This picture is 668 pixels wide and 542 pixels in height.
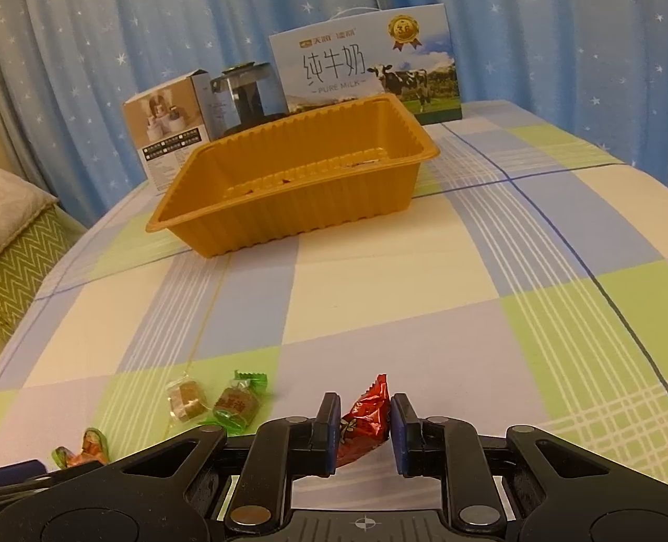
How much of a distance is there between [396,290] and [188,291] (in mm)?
193

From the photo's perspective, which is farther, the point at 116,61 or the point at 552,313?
the point at 116,61

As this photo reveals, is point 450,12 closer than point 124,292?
No

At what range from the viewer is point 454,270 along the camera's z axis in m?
0.273

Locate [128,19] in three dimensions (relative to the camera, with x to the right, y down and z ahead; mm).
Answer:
(-583, -714, 807)

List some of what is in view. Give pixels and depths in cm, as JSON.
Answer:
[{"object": "checked tablecloth", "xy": [549, 241], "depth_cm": 27.3}, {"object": "red-wrapped candy", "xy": [364, 421], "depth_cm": 12.9}, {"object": "milk carton box", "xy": [366, 71], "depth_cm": 55.3}]

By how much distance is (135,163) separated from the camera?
113.7 centimetres

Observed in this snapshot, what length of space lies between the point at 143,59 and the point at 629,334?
1.183m

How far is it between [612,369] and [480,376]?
0.254ft

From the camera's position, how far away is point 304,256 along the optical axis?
13.33 inches

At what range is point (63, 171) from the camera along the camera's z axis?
3.923 ft

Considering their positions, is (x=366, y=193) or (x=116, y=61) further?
(x=116, y=61)

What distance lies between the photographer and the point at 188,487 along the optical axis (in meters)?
0.061

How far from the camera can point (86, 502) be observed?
0.164 feet

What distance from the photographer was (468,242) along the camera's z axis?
11.72 inches

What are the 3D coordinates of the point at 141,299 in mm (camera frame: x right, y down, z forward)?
(-193, 25, 357)

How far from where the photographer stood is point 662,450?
0.391 feet

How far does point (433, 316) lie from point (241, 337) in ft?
0.441
